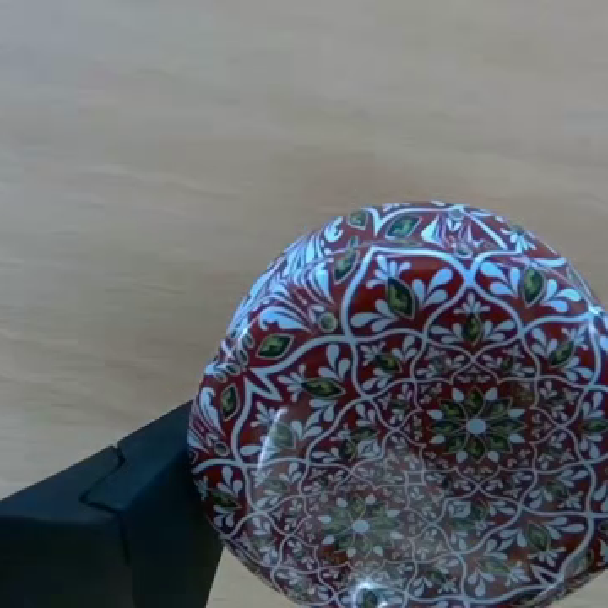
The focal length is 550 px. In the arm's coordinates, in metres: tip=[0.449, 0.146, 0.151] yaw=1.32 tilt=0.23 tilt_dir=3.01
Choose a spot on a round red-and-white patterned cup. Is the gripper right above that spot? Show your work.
Round red-and-white patterned cup: pixel (428, 406)
Where the gripper would land: (403, 404)
Offset right in the picture ≈ 0.000 m
Offset up in the picture ≈ 0.011 m
Picture right, in the arm's axes = (cos(yaw), sin(yaw)) = (cos(1.32), sin(1.32)) = (0.248, 0.969)
Picture up, in the arm's axes = (-sin(yaw), cos(yaw)) = (-0.969, 0.248)
Move = offset right × picture right + offset up × picture up = 0.000 × (0.248, 0.969) + 0.011 × (-0.969, 0.248) = (-0.011, 0.003) m
Goal = tip + move = (0.449, 0.146) + (-0.011, 0.003) = (0.438, 0.149) m
Length of the move = √((-0.011)² + 0.003²) = 0.011 m
Lined up (within 0.02 m)? 0.011 < 0.02, so yes
